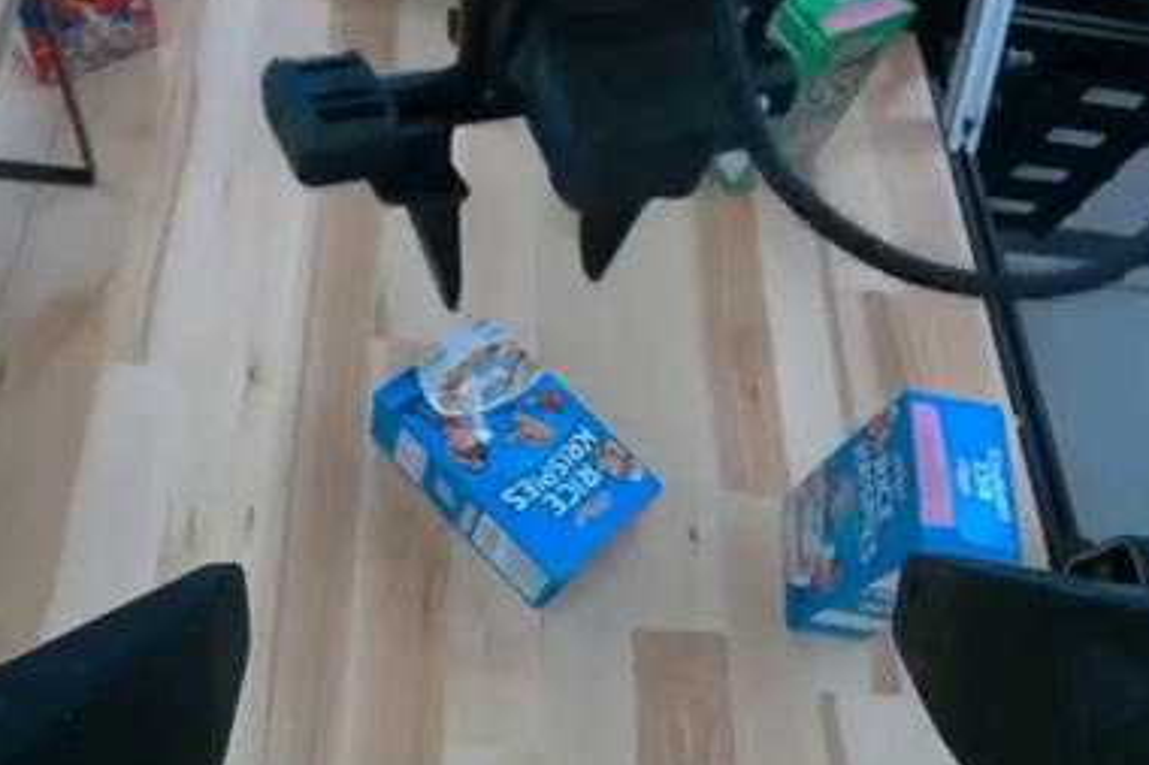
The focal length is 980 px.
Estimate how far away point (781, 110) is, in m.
0.356
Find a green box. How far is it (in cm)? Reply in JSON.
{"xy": [845, 13], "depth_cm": 50.8}
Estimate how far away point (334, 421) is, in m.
0.491
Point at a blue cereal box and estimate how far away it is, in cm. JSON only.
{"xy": [488, 430], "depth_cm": 45.3}
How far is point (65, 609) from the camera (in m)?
0.427
